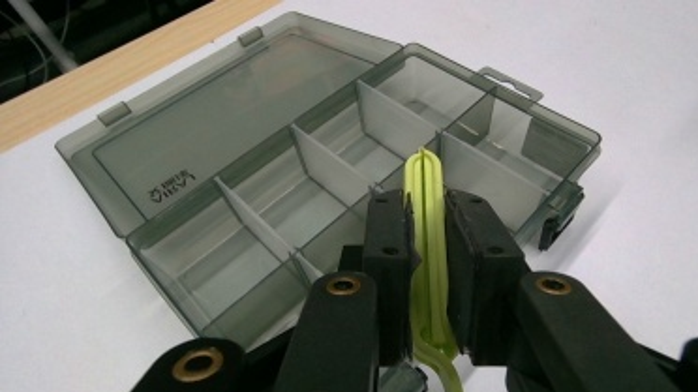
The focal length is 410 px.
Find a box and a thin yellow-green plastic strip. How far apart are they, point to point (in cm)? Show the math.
Box: pixel (229, 165), depth ≈ 19.9 cm
Thin yellow-green plastic strip: pixel (434, 347), depth ≈ 8.7 cm
Difference in the image plane ≈ 10.5 cm
Depth difference = 19.9 − 8.7 = 11.2 cm
Straight-line distance = √(difference in the image plane² + depth difference²) = √(10.5² + 11.2²) = 15.4 cm
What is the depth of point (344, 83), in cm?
28.6
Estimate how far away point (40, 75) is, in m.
1.256
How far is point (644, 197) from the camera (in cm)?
22.9
